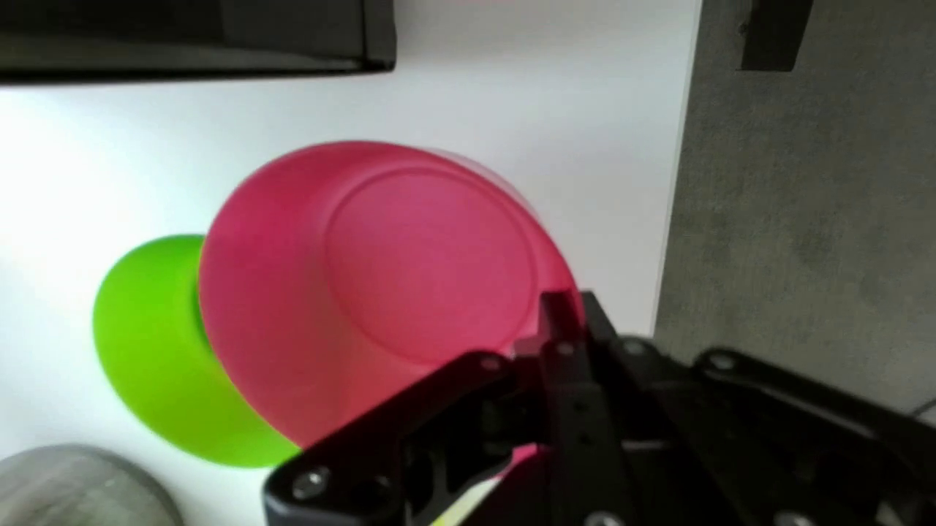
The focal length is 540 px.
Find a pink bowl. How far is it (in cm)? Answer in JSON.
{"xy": [428, 263], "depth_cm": 19.9}
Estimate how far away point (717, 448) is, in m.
0.087
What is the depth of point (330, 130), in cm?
24.5
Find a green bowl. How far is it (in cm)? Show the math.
Pixel: (157, 364)
Opposite edges: (130, 252), (225, 465)
Size in the image = √((225 − 130)² + (465 − 252)²) = 233 px
Actual size ≈ 11.3 cm
Distance from the camera = focal length × actual size ÷ size in the image = 540 × 11.3 ÷ 233 = 26.2 cm
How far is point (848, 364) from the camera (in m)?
1.045
